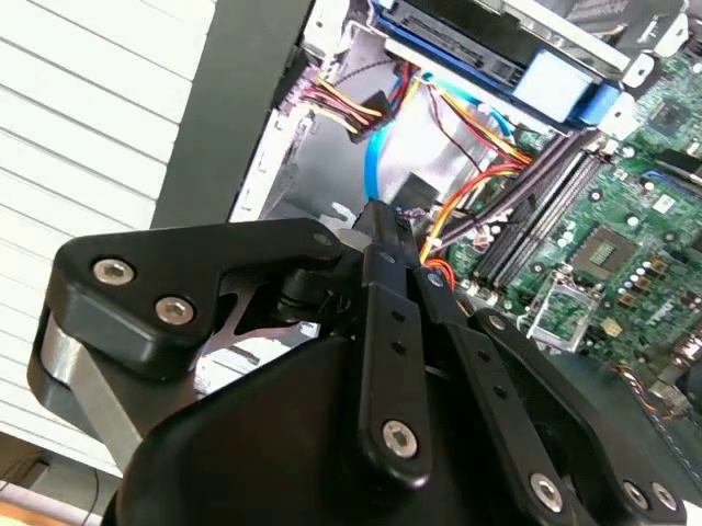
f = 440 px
Compute the depth of the disk seen at (484,39) in camera coordinates. In inches, please.
=> 7.4
Compute the depth of the spot at pixel (638,488) in camera coordinates. In inches, please.
=> 3.2
Compute the depth of the spot at pixel (127,52) in camera coordinates. In inches, please.
=> 13.7
Compute the depth of the spot at pixel (677,457) in camera coordinates. In inches, please.
=> 13.2
Compute the depth of the spot at pixel (682,201) in camera coordinates. In inches, please.
=> 13.4
